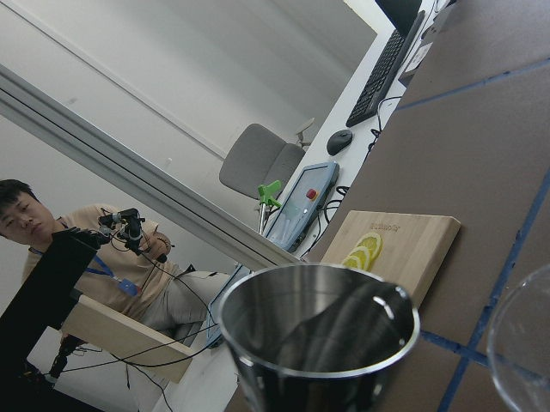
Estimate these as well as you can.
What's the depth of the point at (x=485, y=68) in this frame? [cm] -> 62.9
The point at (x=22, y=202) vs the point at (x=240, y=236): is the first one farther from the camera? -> Yes
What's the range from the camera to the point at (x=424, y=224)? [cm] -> 51.4
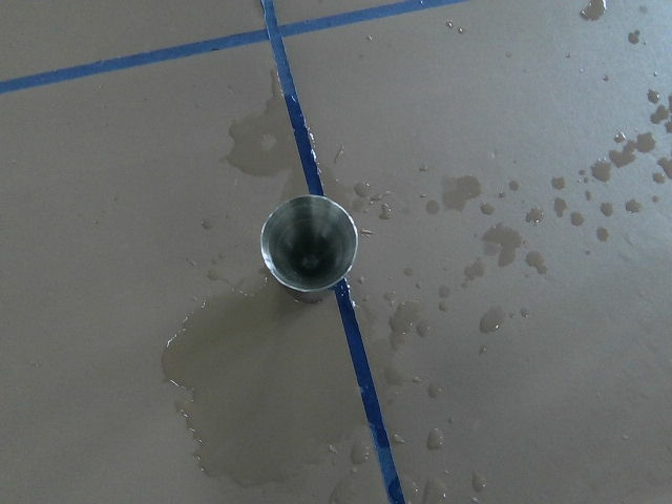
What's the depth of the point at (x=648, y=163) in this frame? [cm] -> 38.3
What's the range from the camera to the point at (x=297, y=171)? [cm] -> 36.4
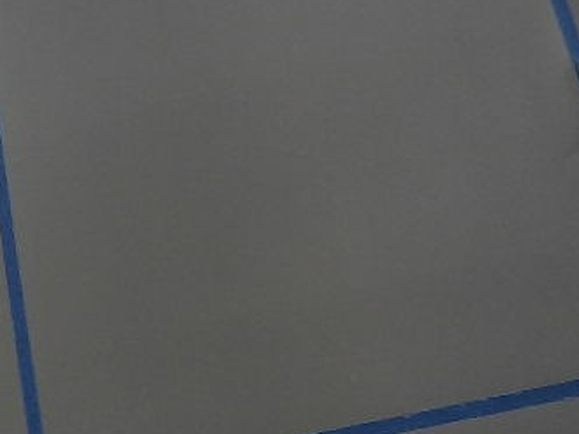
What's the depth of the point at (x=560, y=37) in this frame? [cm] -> 54.5
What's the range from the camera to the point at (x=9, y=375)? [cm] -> 53.6
